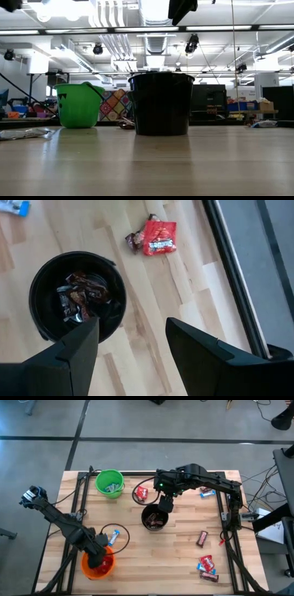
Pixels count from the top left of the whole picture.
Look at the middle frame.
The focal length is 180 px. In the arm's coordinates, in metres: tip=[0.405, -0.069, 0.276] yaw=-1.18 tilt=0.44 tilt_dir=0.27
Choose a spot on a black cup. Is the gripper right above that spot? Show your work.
Black cup: at (46, 287)
Spot straight below the gripper: (121, 317)
Error right in the image ≈ -0.129 m
Error up in the image ≈ 0.050 m
Image right, in the arm's axes = (cos(yaw), sin(yaw)) = (cos(-1.18), sin(-1.18)) = (0.381, -0.925)
Image up, in the arm's axes = (-sin(yaw), cos(yaw)) = (0.925, 0.381)
Move = error right × image right + error up × image up = -0.129 × (0.381, -0.925) + 0.050 × (0.925, 0.381) = (-0.003, 0.138) m
Target = tip + move = (0.405, -0.069) + (-0.003, 0.138) = (0.402, 0.069) m
Length of the move = √((-0.003)² + 0.138²) = 0.138 m
Lined up (within 0.02 m)? 0.138 ≥ 0.02, so no
